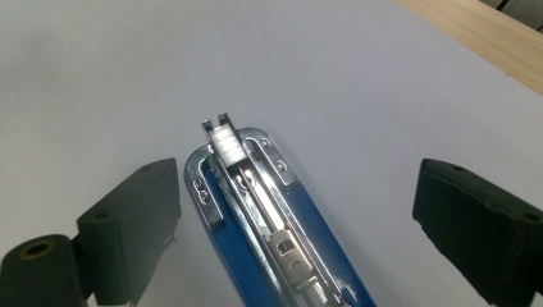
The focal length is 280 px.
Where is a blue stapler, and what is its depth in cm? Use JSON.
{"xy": [286, 260], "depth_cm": 11.5}
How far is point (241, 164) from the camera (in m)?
0.137
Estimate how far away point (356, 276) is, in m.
0.129
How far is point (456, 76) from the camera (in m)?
0.205
